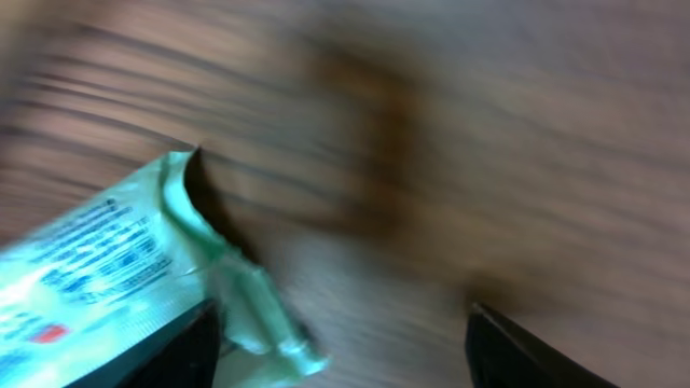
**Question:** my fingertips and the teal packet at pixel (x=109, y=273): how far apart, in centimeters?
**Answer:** 6.0

